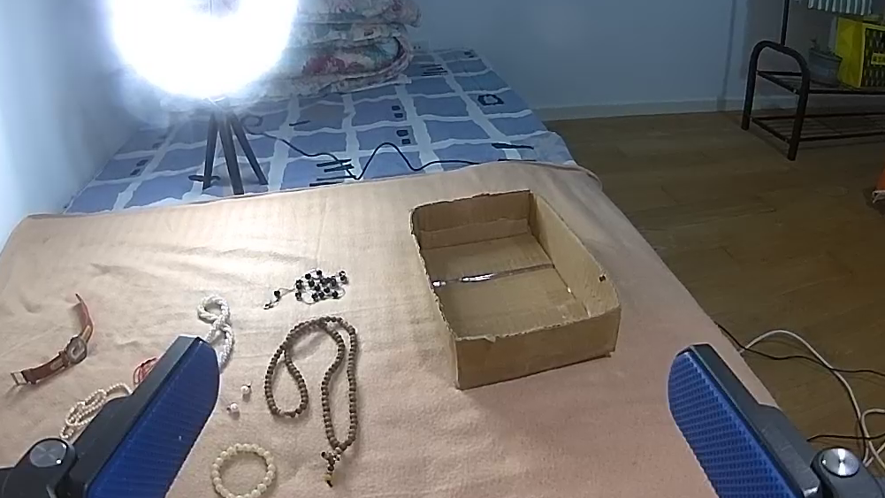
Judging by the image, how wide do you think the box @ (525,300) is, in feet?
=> 0.6 ft
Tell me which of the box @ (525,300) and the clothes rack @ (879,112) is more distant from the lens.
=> the clothes rack
